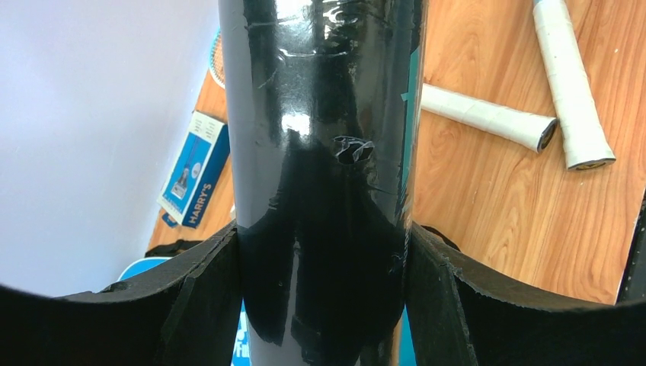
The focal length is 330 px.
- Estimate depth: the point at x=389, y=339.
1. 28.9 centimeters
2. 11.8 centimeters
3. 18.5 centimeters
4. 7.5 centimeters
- 2
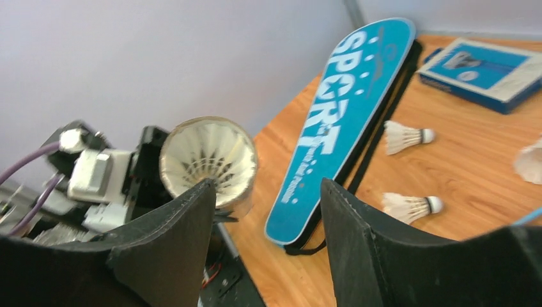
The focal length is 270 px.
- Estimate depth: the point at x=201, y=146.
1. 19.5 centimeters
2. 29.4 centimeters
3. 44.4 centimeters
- 1
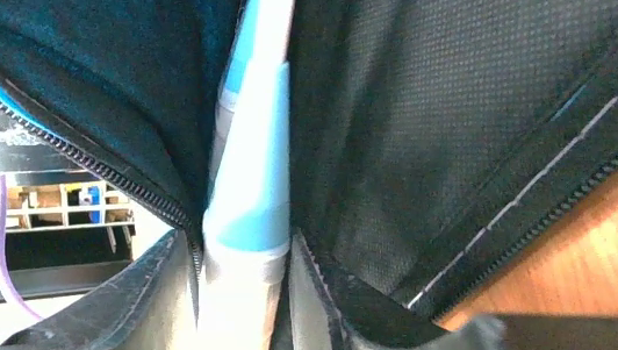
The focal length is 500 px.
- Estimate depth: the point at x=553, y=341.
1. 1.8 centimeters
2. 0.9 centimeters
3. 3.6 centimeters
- 3
